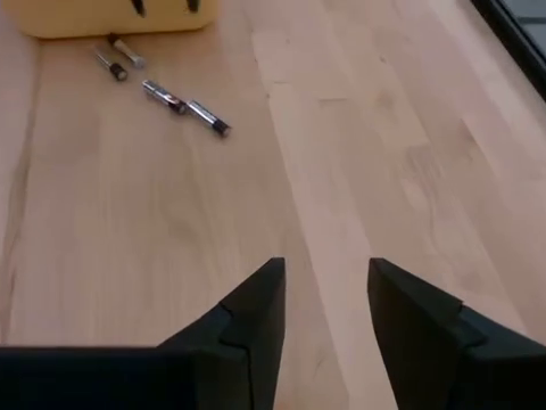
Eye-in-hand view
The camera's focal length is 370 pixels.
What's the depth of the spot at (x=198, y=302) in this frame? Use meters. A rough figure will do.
Approx. 0.24 m.
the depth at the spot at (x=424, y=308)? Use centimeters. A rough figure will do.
Approx. 7 cm.
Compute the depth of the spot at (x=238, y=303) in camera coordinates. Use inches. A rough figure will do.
Approx. 3 in.
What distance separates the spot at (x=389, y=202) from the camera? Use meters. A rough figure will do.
Approx. 0.30 m.
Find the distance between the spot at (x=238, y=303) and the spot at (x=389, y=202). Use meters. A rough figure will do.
Approx. 0.25 m.
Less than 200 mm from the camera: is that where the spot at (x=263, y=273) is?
Yes.
